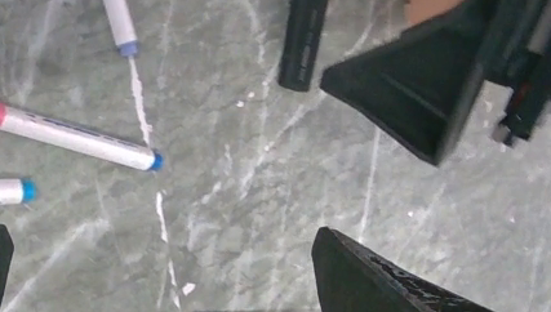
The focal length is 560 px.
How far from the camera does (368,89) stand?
0.958 ft

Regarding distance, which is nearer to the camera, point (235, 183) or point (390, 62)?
point (390, 62)

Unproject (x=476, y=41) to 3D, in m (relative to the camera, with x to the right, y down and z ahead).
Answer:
(0.082, -0.047, 0.250)

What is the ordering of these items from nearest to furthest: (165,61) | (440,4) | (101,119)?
1. (101,119)
2. (165,61)
3. (440,4)

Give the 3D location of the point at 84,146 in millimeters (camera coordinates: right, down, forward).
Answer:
(-104, -5, 291)

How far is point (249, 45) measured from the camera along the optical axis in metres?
0.368

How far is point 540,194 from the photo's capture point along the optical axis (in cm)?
56.9

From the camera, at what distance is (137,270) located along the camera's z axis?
32.0 cm

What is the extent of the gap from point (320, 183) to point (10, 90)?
220mm

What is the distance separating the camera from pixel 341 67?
29.9 cm

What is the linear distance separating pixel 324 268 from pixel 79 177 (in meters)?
0.201

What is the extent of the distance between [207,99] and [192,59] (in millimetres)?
26

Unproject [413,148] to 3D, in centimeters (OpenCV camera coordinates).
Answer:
(6.3, -0.3, 27.6)

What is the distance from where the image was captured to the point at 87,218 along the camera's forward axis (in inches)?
11.87

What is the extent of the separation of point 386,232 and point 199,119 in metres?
0.184

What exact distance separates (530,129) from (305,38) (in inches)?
6.09

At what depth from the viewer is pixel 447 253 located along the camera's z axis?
48.9cm

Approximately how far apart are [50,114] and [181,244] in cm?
11.2

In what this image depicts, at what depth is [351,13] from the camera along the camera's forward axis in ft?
1.383

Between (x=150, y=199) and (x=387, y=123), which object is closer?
(x=387, y=123)

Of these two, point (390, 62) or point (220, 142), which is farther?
point (220, 142)

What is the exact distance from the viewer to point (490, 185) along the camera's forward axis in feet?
1.720

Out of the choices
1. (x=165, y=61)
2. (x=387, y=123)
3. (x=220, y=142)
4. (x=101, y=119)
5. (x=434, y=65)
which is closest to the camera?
(x=434, y=65)
